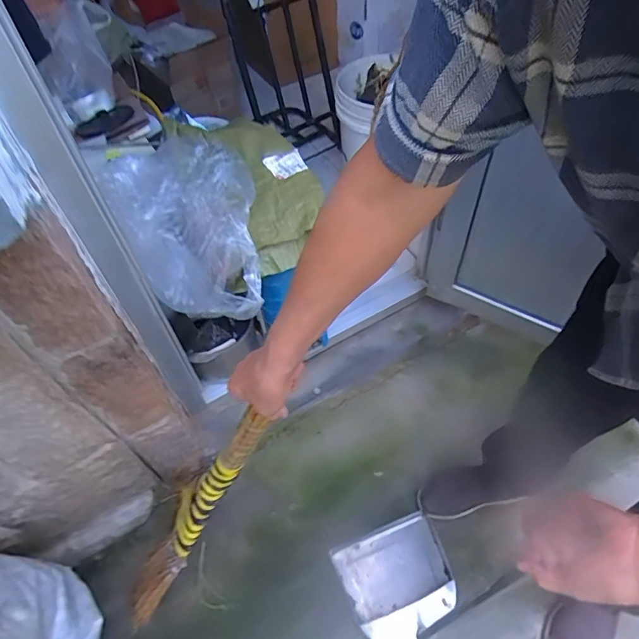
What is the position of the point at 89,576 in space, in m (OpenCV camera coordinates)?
(-0.541, 0.606, 1.113)

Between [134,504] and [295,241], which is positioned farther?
[134,504]

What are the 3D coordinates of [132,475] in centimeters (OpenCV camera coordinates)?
(-41.6, 34.7, 105.2)

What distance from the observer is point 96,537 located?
1108 millimetres

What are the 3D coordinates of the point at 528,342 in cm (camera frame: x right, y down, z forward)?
(57.1, 6.3, 129.2)

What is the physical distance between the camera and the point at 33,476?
0.873 meters

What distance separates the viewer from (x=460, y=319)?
4.447 ft

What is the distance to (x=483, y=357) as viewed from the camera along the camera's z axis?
1313mm

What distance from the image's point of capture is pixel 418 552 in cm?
103.2

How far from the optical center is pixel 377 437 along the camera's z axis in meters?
1.246

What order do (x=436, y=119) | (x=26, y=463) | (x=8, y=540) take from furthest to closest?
1. (x=8, y=540)
2. (x=26, y=463)
3. (x=436, y=119)

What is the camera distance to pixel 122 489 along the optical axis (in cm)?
106.1

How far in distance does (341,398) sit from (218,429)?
33.9 centimetres

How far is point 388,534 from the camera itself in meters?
1.058

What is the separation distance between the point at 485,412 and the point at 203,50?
2.230 meters

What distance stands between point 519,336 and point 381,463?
1.703ft

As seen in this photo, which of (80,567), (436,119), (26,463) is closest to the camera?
(436,119)

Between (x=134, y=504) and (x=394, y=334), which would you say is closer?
(x=134, y=504)

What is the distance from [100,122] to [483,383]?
131.5 cm

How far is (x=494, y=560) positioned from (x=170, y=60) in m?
2.332

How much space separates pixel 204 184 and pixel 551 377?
869 mm

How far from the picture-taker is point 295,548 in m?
1.108

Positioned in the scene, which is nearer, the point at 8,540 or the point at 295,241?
the point at 295,241
